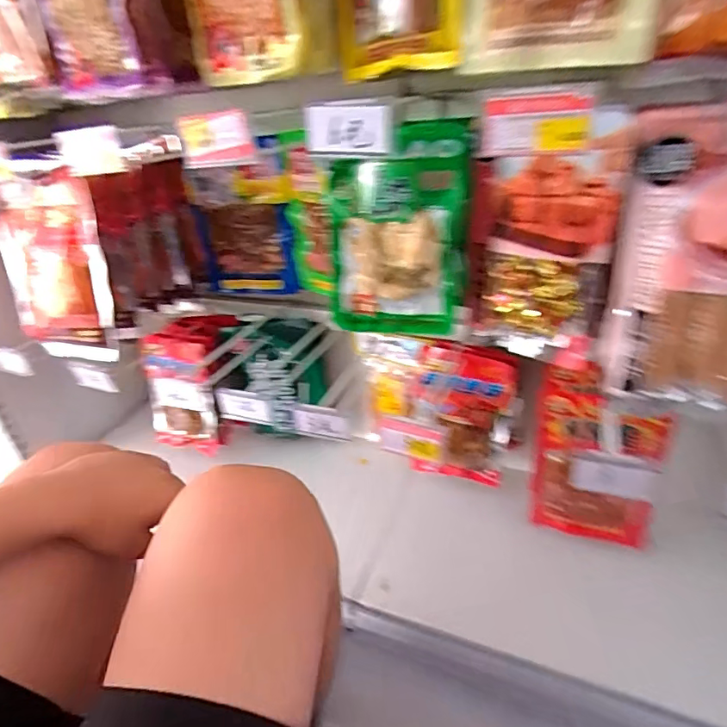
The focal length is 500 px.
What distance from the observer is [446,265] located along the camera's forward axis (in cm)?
54.3

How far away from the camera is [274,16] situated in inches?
19.87

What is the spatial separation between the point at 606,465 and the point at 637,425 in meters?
0.18

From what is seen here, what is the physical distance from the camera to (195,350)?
920 millimetres

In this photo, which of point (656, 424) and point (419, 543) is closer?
point (656, 424)

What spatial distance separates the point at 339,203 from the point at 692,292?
1.114 feet

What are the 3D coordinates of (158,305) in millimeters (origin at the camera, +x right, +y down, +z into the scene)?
(-335, -95, 815)

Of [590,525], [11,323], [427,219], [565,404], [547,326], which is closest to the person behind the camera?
[427,219]

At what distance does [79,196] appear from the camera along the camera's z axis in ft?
2.14

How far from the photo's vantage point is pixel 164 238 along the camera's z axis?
831 mm

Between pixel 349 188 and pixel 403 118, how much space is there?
0.428 feet

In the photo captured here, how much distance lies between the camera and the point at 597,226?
0.49 meters

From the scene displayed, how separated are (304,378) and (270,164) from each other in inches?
14.62

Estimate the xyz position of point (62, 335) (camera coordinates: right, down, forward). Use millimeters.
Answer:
(-440, -41, 726)

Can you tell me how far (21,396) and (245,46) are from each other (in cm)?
76.8

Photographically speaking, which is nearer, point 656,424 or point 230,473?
point 230,473

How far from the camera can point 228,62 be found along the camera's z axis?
1.880ft

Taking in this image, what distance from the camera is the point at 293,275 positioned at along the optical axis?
821 mm

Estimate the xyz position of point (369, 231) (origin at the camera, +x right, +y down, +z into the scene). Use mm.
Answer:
(6, -142, 533)

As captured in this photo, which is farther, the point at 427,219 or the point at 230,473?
the point at 427,219

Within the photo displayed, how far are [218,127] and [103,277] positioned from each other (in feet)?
1.16

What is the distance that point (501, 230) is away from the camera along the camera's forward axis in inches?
21.09

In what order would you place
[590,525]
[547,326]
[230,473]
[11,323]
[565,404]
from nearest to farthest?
[230,473] → [547,326] → [565,404] → [590,525] → [11,323]
